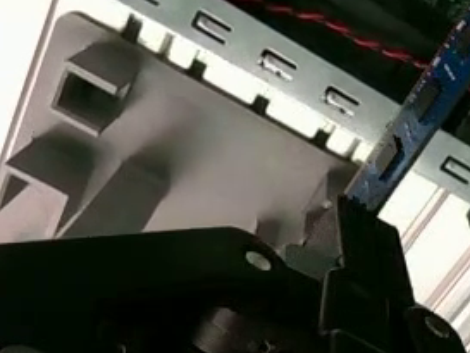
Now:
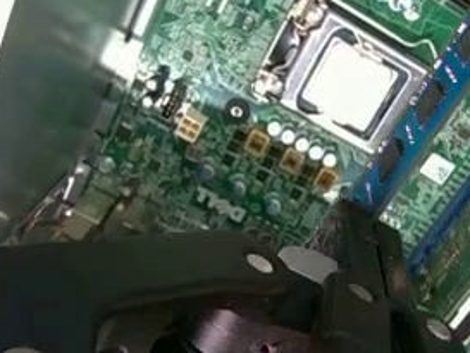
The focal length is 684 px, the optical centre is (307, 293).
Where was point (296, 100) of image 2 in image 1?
out of view
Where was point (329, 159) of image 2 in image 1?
out of view
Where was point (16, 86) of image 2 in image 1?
out of view
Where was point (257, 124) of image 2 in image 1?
out of view
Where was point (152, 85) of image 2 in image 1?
out of view
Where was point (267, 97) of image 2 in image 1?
out of view
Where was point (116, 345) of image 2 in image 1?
on the gripper
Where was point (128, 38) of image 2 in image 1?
out of view
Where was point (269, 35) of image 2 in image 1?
out of view
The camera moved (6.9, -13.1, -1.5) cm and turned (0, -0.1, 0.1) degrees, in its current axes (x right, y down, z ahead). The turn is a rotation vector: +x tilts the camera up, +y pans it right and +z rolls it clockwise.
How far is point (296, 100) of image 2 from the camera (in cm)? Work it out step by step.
Same point in image 1: out of view, so can't triangulate
Depth by eye ≈ 30.4 cm
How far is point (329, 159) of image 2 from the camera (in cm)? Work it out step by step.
Same point in image 1: out of view, so can't triangulate
Depth by eye ≈ 31.5 cm
